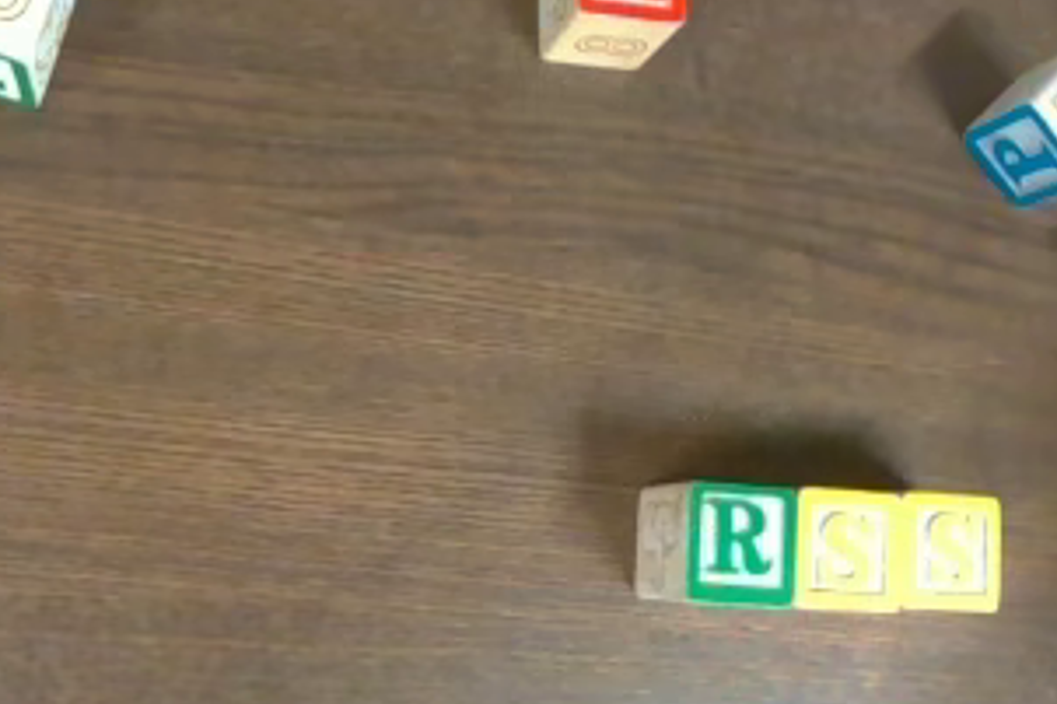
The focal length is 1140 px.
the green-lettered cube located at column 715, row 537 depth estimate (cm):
28.1
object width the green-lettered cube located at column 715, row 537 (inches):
1.6
